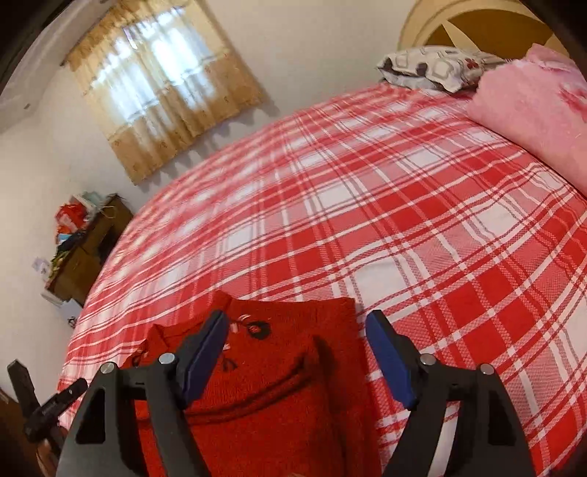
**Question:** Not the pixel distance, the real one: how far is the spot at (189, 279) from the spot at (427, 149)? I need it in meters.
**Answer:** Approximately 0.457 meters

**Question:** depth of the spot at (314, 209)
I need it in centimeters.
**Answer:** Approximately 32.1 centimeters

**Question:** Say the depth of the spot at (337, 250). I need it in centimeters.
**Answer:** Approximately 25.1 centimeters

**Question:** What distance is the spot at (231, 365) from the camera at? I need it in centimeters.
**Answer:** Approximately 19.4 centimeters

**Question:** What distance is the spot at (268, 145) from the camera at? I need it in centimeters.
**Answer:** Approximately 68.8 centimeters

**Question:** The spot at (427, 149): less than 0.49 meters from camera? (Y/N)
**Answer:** Y

